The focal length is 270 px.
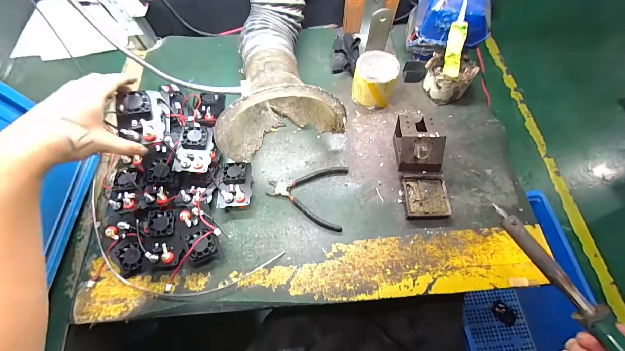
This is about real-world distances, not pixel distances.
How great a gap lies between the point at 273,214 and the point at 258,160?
0.11 meters

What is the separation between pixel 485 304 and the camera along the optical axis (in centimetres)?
102.0

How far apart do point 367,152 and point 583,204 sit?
1.39 m

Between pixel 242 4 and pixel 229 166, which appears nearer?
pixel 229 166

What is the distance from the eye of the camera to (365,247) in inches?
17.36

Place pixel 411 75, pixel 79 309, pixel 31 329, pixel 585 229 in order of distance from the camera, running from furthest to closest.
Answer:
pixel 585 229
pixel 411 75
pixel 79 309
pixel 31 329

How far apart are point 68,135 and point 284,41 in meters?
0.37

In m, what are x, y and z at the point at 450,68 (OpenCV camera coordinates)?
(0.273, -0.212, 0.527)

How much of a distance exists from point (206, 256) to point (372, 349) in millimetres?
339

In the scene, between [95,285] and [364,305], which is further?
[364,305]

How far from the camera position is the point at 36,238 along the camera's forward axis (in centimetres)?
27.2

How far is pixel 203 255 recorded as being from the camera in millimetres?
411

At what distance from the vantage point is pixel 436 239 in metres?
0.44

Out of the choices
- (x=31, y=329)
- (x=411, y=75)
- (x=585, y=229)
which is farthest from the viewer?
(x=585, y=229)

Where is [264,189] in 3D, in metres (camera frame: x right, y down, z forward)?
(-0.087, 0.026, 0.485)

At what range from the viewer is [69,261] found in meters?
0.44

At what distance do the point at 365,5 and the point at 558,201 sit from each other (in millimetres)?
1237

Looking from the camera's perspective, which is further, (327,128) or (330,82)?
(330,82)

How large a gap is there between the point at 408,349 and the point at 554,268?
0.27 metres

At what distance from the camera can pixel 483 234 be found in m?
0.44

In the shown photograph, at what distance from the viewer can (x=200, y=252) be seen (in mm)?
412

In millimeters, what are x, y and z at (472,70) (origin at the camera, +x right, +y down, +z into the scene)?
(306, -201, 510)

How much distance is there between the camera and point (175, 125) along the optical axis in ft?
1.72
